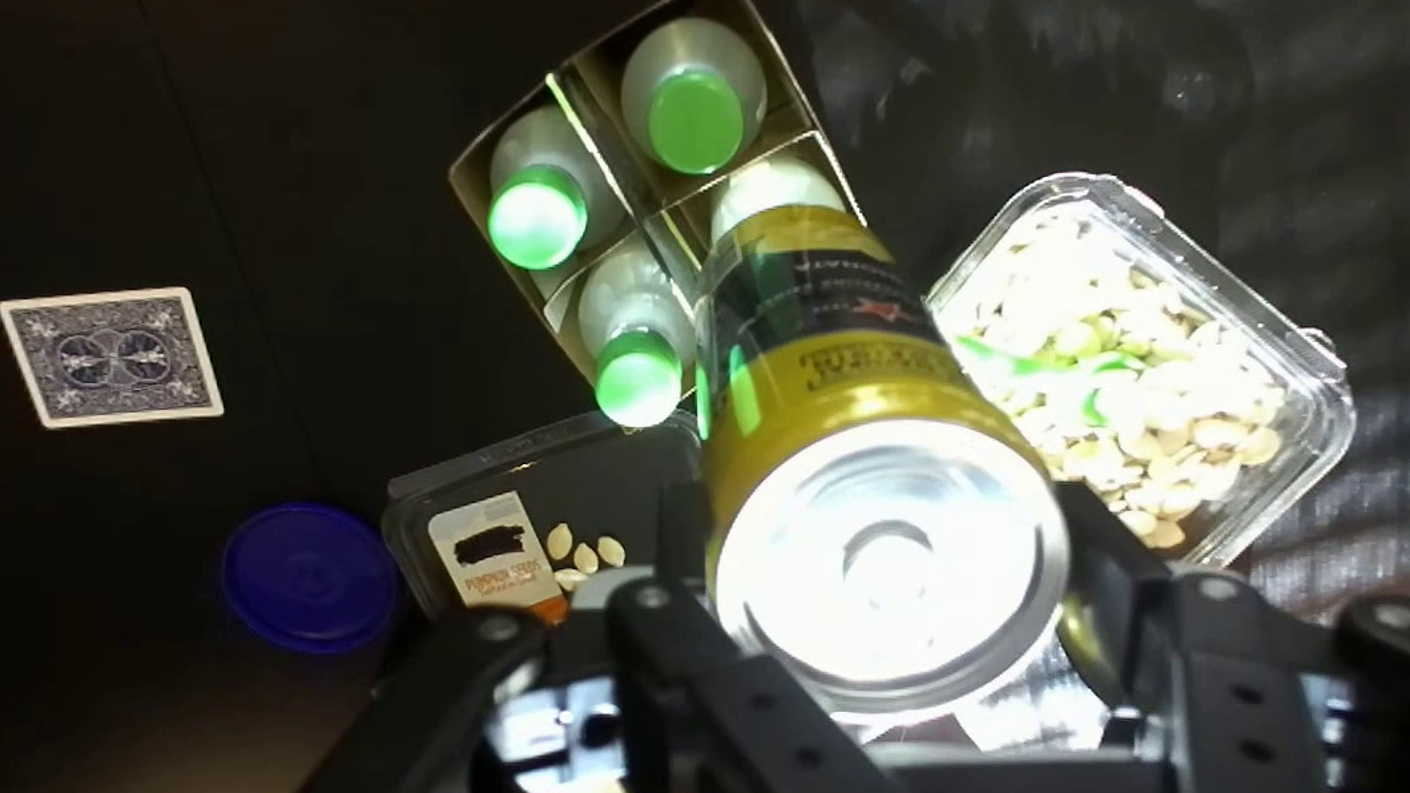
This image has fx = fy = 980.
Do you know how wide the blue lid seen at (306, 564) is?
9.1 centimeters
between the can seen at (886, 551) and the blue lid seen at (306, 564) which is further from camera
the blue lid
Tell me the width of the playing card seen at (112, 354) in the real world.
9.1 centimeters
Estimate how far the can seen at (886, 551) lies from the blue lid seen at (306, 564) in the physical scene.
42.8 centimeters
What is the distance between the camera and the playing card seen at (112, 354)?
46.7 centimeters
